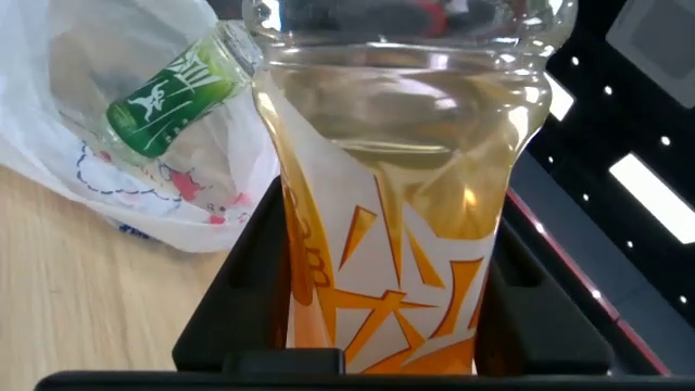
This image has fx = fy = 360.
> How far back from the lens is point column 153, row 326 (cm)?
27.4 centimeters
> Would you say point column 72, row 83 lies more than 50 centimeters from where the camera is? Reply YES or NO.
NO
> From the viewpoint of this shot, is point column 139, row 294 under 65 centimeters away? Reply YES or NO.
YES
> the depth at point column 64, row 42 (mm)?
353 millimeters
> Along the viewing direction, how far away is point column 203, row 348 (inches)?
2.5 inches
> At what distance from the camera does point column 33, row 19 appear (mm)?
285 millimeters
